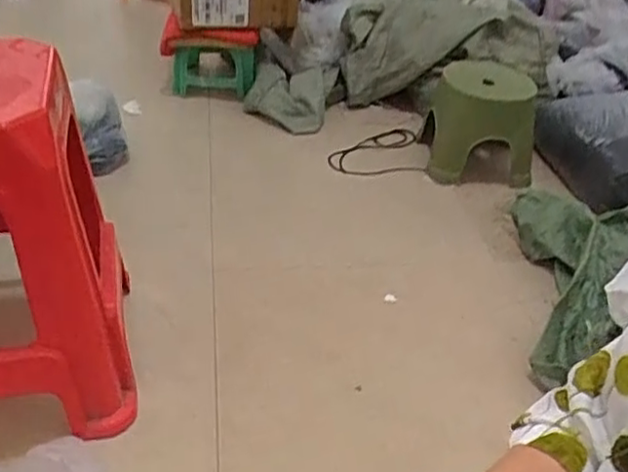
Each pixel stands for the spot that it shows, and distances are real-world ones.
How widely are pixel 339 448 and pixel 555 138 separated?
108.2 centimetres

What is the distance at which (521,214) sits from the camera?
143.3 centimetres

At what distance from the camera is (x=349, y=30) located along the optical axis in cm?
216.6

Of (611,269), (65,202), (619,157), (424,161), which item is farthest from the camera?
(424,161)

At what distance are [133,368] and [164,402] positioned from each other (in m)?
0.076

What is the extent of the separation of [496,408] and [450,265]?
0.401 meters

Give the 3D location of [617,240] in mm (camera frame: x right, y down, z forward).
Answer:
(662, 10, 1436)

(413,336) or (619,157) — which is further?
(619,157)

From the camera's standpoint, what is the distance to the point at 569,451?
0.376 metres

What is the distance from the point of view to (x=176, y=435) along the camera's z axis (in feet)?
3.273

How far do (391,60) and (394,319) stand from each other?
3.400ft

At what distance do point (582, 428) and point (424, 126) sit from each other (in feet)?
5.341

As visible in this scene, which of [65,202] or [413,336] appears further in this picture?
[413,336]

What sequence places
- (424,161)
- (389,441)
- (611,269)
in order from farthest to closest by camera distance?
(424,161) → (611,269) → (389,441)

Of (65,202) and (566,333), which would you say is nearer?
(65,202)

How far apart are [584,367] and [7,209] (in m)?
0.680

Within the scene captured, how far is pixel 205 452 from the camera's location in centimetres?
99.8

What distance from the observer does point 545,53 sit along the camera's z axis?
2029 millimetres

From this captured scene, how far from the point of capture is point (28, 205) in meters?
0.800

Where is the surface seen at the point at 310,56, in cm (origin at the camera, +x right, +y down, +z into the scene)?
(-1.1, -58.8, 215.3)

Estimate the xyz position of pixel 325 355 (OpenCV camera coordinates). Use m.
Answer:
(0.020, 0.218, 1.204)

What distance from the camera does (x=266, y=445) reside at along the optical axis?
1045 mm

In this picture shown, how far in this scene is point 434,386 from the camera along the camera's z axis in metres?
1.155
